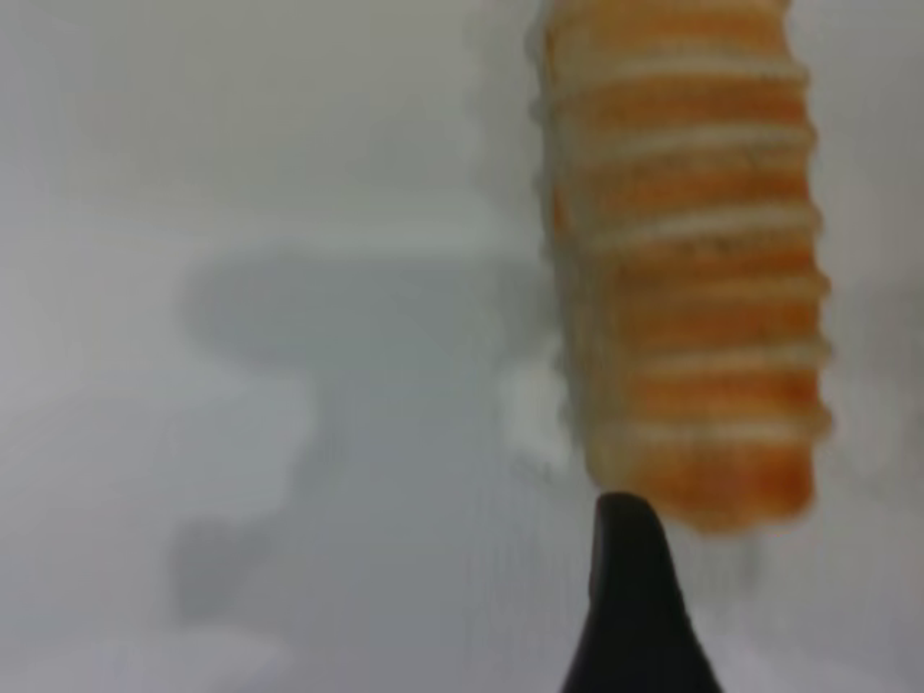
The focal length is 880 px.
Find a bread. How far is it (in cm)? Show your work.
Pixel: (687, 260)
Opposite edges: (554, 274), (816, 252)
Size in pixels = √((816 - 554)² + (274 - 252)²) = 263 px
Actual size ≈ 6.5 cm
Depth = focal length · actual size / size in pixels = 880 · 6.5 / 263 = 21.7 cm
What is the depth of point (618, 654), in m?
0.088
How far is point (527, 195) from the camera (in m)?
0.244
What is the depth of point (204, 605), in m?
0.229
